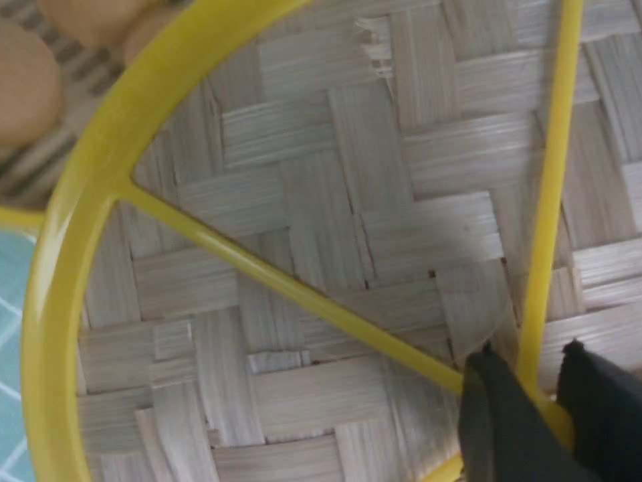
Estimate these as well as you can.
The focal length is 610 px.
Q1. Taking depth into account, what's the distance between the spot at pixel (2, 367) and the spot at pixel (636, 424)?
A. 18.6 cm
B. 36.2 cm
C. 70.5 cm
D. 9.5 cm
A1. B

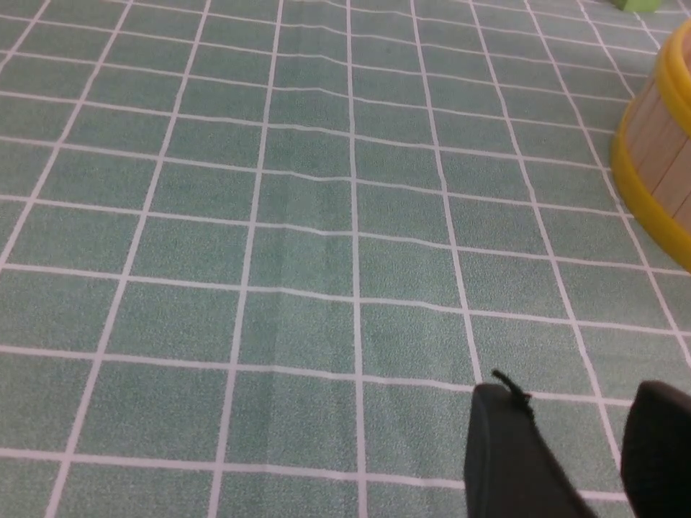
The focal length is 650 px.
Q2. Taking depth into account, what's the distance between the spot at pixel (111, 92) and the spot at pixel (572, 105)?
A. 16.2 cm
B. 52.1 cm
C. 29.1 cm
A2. C

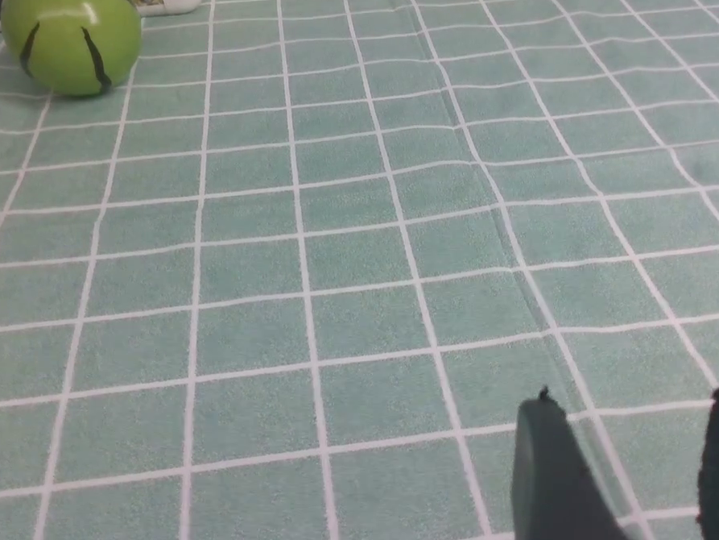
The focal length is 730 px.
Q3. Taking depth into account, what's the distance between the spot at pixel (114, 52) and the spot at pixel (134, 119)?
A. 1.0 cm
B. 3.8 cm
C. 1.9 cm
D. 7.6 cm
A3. B

